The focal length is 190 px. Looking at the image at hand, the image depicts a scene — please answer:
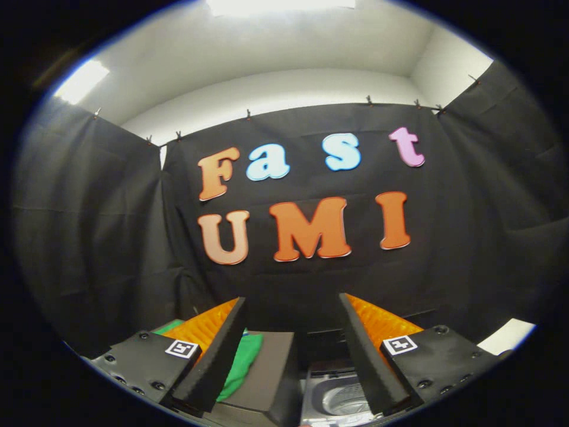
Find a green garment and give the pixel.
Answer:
(240, 362)

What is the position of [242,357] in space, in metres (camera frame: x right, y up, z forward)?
(-0.095, -0.346, 0.294)

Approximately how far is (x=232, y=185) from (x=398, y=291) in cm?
115.6

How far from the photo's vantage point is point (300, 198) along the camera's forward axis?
3.286 ft

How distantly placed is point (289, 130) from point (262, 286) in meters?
1.078

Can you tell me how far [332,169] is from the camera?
1.004 m

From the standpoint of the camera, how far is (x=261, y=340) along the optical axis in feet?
1.280

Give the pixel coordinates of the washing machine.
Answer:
(338, 397)

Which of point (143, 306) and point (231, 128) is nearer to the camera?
point (143, 306)

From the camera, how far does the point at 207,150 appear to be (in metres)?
1.235

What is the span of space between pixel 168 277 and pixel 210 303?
0.340 m

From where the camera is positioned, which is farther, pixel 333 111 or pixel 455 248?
pixel 333 111

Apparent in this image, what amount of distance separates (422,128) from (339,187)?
821mm

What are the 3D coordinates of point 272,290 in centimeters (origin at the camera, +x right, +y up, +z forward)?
(-7.0, -48.1, 98.0)

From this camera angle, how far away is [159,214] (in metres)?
1.103

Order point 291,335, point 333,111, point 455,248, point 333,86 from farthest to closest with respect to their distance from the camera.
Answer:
point 333,86 > point 333,111 > point 455,248 > point 291,335

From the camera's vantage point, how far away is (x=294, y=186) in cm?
102.7

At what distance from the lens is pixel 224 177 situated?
1.144 meters

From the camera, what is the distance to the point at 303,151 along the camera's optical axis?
106.8cm
